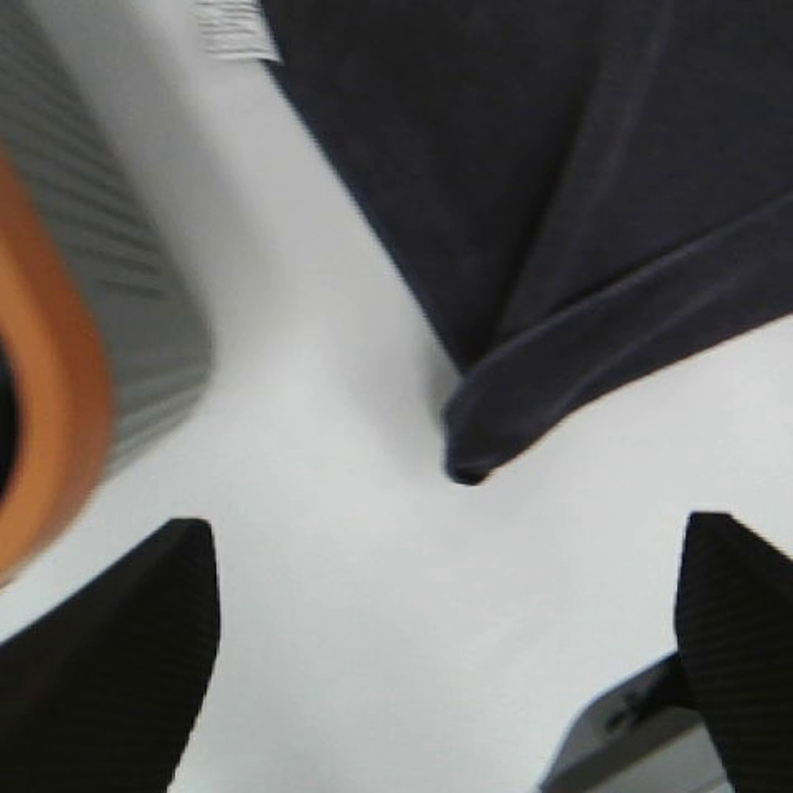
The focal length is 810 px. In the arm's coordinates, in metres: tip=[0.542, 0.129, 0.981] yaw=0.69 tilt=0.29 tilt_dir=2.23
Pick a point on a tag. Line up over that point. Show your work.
Tag: pixel (233, 28)
Going straight down, the gripper lands at: (430, 388)
Error right in the picture ≈ -0.086 m
Error up in the picture ≈ 0.155 m
Picture right, in the arm's axes = (cos(yaw), sin(yaw)) = (cos(0.69), sin(0.69)) = (0.771, 0.637)
Picture up, in the arm's axes = (-sin(yaw), cos(yaw)) = (-0.637, 0.771)
Move = error right · picture right + error up · picture up = -0.086 · (0.771, 0.637) + 0.155 · (-0.637, 0.771) = (-0.165, 0.065) m
Target = tip + move = (0.542, 0.129) + (-0.165, 0.065) = (0.377, 0.194) m
Distance to move = √((-0.165)² + 0.065²) = 0.177 m
Lined up before the move (within 0.02 m)? 0.177 ≥ 0.02, so no
